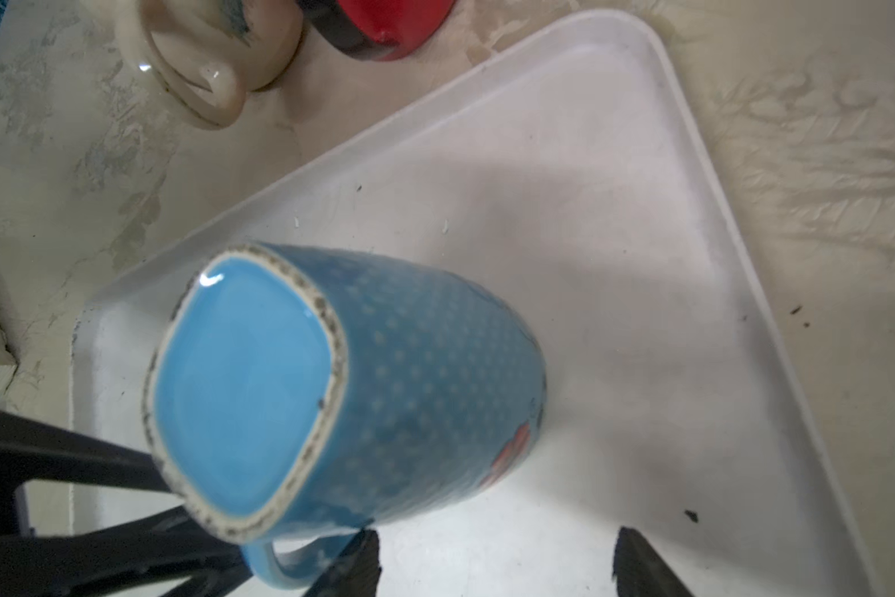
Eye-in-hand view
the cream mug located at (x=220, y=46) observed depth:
196 mm
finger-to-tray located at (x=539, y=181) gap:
141 mm
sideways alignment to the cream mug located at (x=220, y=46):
138 mm to the left
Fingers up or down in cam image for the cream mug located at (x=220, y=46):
up
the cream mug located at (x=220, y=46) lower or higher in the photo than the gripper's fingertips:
higher
